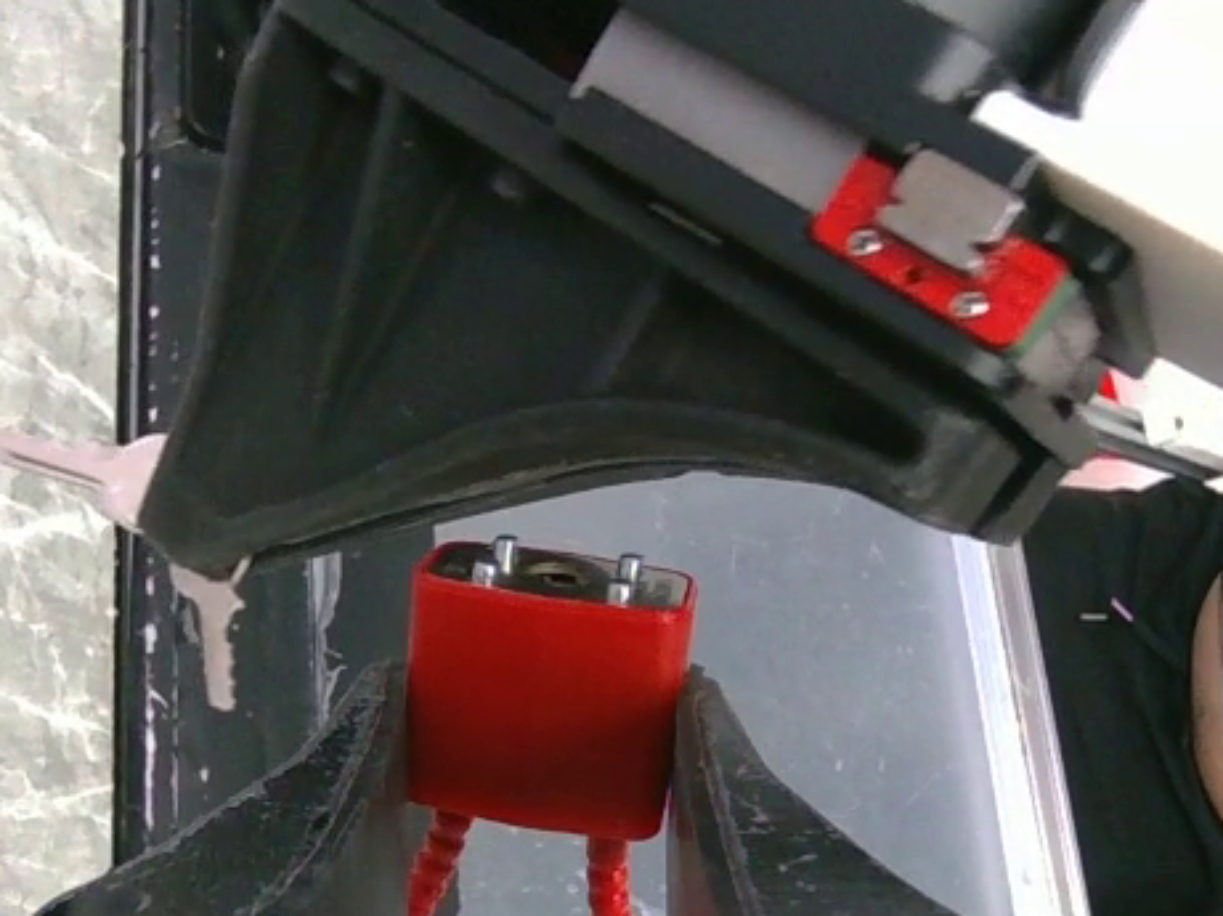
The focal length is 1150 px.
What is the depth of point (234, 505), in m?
0.16
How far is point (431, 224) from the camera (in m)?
0.14
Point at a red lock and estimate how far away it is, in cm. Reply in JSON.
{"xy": [550, 635], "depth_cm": 13.1}
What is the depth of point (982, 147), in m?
0.09
